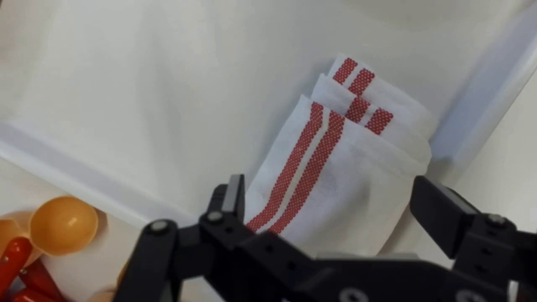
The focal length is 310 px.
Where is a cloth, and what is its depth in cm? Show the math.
Pixel: (329, 191)
Edges: (269, 153), (396, 223)
Size in pixels = sqrt((396 - 269)^2 + (223 - 153)^2) = 145 px
Real size: about 9.8 cm
Distance from the camera = focal length * real size / size in pixels = 310 * 9.8 / 145 = 21.0 cm
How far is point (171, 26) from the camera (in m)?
0.230
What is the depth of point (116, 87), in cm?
24.0
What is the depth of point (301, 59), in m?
0.229
